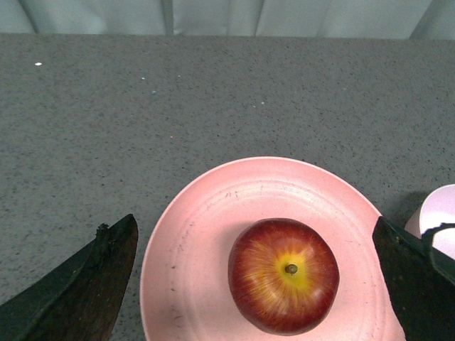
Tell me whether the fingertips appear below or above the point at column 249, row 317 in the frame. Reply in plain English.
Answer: The fingertips appear above the point at column 249, row 317 in the frame.
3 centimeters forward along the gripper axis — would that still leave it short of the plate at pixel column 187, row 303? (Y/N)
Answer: Y.
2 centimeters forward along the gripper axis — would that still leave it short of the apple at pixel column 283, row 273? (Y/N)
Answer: Y.
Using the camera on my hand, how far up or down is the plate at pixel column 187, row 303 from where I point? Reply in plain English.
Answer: From the hand camera's perspective, the plate at pixel column 187, row 303 is offset from the gripper centerline by 14.1 centimeters down.
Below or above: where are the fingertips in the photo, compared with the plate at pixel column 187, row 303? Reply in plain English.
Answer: The fingertips appear above the plate at pixel column 187, row 303 in the photo.
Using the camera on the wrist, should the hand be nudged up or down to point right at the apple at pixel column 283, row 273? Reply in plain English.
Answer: Seen from the hand camera, aiming at the apple at pixel column 283, row 273 calls for a shift down.
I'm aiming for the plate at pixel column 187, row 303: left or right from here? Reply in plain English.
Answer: The plate at pixel column 187, row 303 is positioned to the gripper's left.
